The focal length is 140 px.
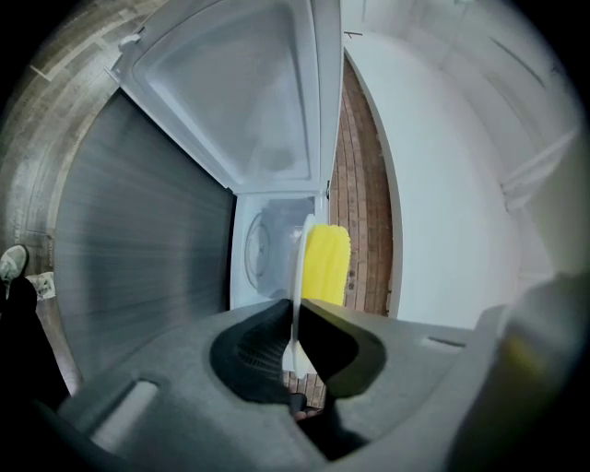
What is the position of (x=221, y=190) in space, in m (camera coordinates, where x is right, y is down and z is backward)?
(-0.177, -0.107, -0.305)

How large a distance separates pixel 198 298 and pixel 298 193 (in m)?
0.32

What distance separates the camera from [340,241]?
0.451ft

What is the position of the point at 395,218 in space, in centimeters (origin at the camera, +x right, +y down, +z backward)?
(54.0, -8.4, -64.6)

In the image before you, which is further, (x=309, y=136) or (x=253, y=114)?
(x=309, y=136)

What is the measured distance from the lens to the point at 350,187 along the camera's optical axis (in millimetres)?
785

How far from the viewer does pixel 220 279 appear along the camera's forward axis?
31.3 cm

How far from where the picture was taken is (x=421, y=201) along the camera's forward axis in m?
0.58

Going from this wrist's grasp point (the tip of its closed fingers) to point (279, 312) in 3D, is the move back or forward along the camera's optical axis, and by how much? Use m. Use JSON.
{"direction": "back", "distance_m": 0.022}

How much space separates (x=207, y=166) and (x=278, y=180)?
145 millimetres

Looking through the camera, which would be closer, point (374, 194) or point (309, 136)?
point (309, 136)

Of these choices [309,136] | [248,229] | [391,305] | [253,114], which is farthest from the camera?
[391,305]

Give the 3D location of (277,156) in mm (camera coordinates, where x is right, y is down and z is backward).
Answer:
(-28, -129, -210)

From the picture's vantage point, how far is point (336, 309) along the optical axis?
8.5 cm

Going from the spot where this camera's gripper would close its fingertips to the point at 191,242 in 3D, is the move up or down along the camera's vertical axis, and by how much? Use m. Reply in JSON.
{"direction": "up", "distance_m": 0.037}

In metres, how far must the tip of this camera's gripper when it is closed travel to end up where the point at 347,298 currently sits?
0.74

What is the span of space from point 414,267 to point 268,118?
814 mm

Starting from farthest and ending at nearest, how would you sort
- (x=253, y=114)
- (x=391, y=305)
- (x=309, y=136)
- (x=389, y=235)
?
(x=389, y=235) → (x=391, y=305) → (x=309, y=136) → (x=253, y=114)

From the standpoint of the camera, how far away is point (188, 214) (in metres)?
0.22

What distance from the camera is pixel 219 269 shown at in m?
0.31

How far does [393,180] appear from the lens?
65.3 cm

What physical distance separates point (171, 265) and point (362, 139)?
1.17m

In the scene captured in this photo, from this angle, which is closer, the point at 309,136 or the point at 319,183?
the point at 309,136

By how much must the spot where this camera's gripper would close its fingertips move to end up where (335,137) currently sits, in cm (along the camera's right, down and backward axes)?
(4.5, -18.1, -4.8)

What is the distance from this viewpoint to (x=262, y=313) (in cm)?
7.9

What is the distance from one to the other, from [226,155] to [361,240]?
29.51 inches

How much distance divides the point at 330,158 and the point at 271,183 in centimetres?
14.4
